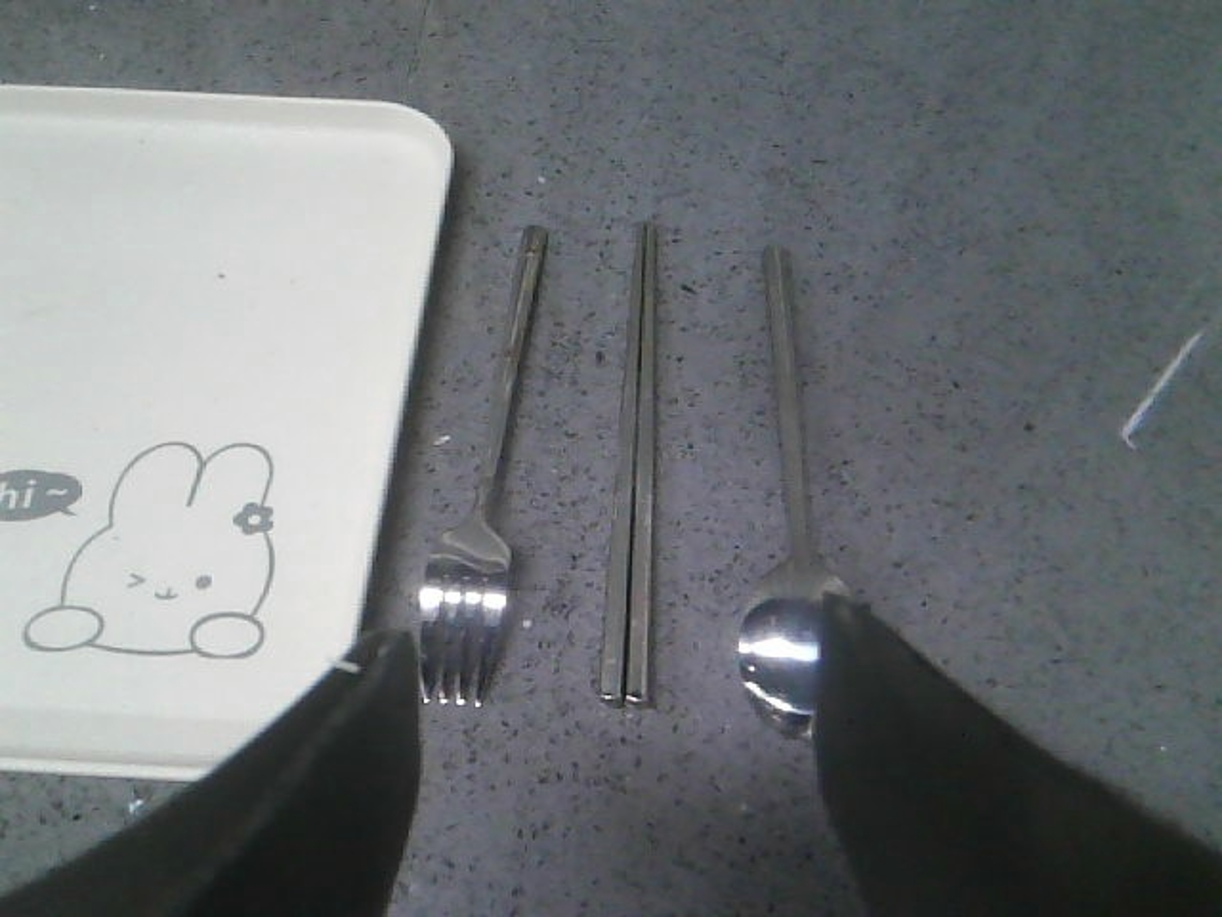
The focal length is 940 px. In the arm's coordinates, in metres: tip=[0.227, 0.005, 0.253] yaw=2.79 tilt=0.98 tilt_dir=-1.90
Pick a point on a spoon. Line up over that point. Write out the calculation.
Spoon: at (778, 639)
Where the gripper would land: (648, 903)
Error right in the image ≈ 0.040 m
Error up in the image ≈ 0.068 m
Image right, in the arm's axes = (cos(yaw), sin(yaw)) = (cos(2.79), sin(2.79)) = (-0.939, 0.344)
Image up, in the arm's axes = (-sin(yaw), cos(yaw)) = (-0.344, -0.939)
Move = error right × image right + error up × image up = 0.040 × (-0.939, 0.344) + 0.068 × (-0.344, -0.939) = (-0.061, -0.050) m
Target = tip + move = (0.227, 0.005) + (-0.061, -0.050) = (0.166, -0.045) m
Length of the move = √((-0.061)² + (-0.050)²) = 0.079 m
Already lined up (within 0.02 m)? 0.079 ≥ 0.02, so no
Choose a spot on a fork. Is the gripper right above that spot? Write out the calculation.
Fork: at (464, 593)
Where the gripper would land: (648, 903)
Error right in the image ≈ -0.051 m
Error up in the image ≈ 0.082 m
Image right, in the arm's axes = (cos(yaw), sin(yaw)) = (cos(2.79), sin(2.79)) = (-0.939, 0.344)
Image up, in the arm's axes = (-sin(yaw), cos(yaw)) = (-0.344, -0.939)
Move = error right × image right + error up × image up = -0.051 × (-0.939, 0.344) + 0.082 × (-0.344, -0.939) = (0.020, -0.095) m
Target = tip + move = (0.227, 0.005) + (0.020, -0.095) = (0.247, -0.090) m
Length of the move = √(0.020² + (-0.095)²) = 0.097 m
Lined up (within 0.02 m)? 0.097 ≥ 0.02, so no
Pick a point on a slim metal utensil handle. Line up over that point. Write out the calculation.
Slim metal utensil handle: at (531, 247)
Where the gripper would land: (648, 903)
Error right in the image ≈ -0.036 m
Error up in the image ≈ 0.224 m
Image right, in the arm's axes = (cos(yaw), sin(yaw)) = (cos(2.79), sin(2.79)) = (-0.939, 0.344)
Image up, in the arm's axes = (-sin(yaw), cos(yaw)) = (-0.344, -0.939)
Move = error right × image right + error up × image up = -0.036 × (-0.939, 0.344) + 0.224 × (-0.344, -0.939) = (-0.043, -0.223) m
Target = tip + move = (0.227, 0.005) + (-0.043, -0.223) = (0.184, -0.218) m
Length of the move = √((-0.043)² + (-0.223)²) = 0.227 m
Already lined up (within 0.02 m)? 0.227 ≥ 0.02, so no
